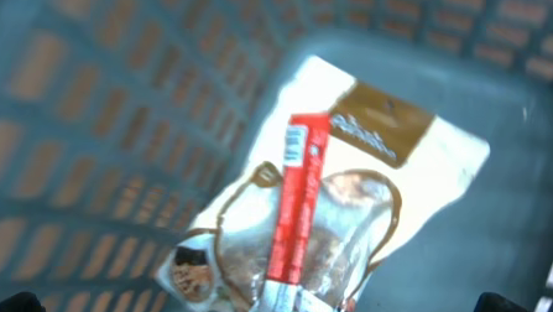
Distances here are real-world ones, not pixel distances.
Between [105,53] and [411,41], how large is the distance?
22.3cm

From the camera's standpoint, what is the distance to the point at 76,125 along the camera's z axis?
180mm

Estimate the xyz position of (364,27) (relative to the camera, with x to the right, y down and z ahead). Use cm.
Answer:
(6.7, -9.8, 31.8)

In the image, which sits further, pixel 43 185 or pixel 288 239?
pixel 288 239

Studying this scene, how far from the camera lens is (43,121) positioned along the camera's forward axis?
16.5 cm

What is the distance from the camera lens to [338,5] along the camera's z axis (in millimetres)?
302

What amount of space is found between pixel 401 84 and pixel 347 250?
5.32 inches

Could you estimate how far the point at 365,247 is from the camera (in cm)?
28.6

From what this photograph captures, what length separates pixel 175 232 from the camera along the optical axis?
282 millimetres

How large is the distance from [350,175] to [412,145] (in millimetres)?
52

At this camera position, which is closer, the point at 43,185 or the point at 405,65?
the point at 43,185

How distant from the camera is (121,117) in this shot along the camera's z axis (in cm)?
20.3

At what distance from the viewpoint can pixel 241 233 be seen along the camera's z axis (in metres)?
0.289

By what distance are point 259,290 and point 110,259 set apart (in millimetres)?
101

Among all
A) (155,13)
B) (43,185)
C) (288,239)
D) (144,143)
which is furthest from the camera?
(288,239)

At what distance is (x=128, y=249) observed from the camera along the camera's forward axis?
0.793 ft

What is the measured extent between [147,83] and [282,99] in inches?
5.31

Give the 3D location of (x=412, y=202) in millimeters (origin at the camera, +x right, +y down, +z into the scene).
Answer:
(98, 34, 297)

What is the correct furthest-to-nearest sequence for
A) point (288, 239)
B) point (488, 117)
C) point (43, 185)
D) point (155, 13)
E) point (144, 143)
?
1. point (488, 117)
2. point (288, 239)
3. point (144, 143)
4. point (155, 13)
5. point (43, 185)

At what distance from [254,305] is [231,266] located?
0.100ft

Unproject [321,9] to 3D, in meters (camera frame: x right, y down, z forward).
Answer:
(0.033, -0.110, 0.309)

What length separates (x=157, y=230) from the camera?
263 mm
